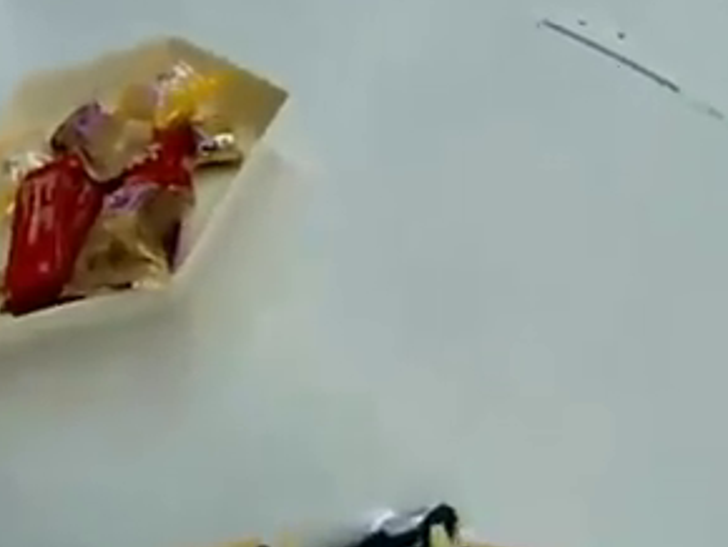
Measured from the camera, the surface at (658, 119) is 11.7 inches away.
The z-distance from the camera to the surface at (538, 495) is 6.1 inches.
Along the camera's viewing axis, the surface at (71, 400) is 6.9 inches out.
